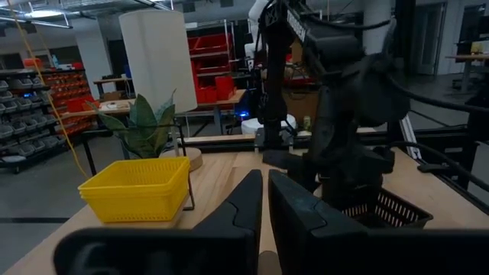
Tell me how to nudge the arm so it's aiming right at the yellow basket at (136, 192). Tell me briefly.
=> Needs 182 mm left and 152 mm down to point at the yellow basket at (136, 192).
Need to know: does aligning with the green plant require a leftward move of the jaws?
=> yes
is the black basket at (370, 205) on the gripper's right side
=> yes
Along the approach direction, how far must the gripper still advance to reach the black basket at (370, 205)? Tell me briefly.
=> About 269 mm, forward only.
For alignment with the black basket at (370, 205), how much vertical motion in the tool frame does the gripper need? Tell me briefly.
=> 199 mm down in the tool frame.
